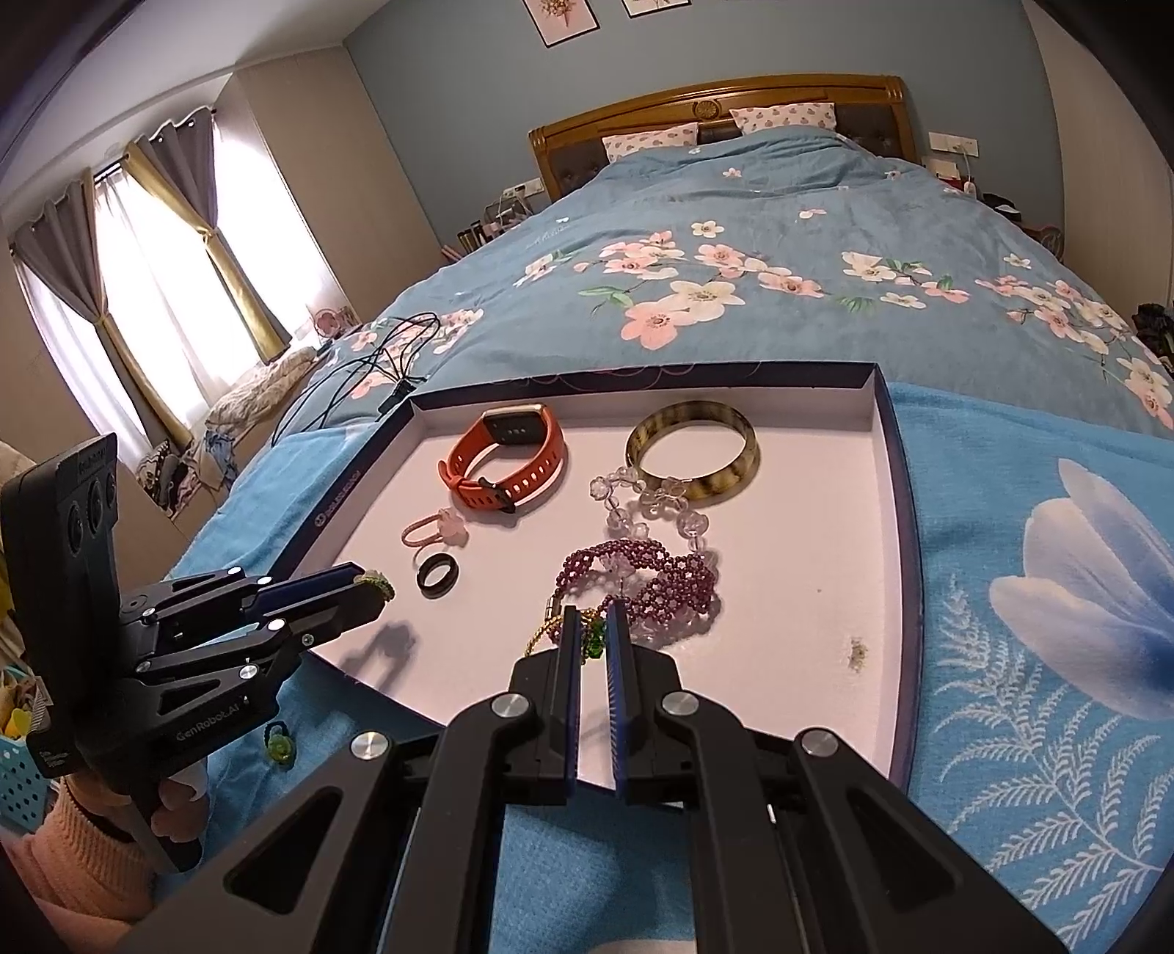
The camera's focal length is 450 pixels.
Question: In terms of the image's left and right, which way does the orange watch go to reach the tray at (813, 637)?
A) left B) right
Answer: B) right

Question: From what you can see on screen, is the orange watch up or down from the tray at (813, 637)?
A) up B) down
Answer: A) up

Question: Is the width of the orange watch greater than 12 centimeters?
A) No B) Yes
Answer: A) No

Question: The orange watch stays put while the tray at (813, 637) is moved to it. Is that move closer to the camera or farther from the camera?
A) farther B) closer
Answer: A) farther

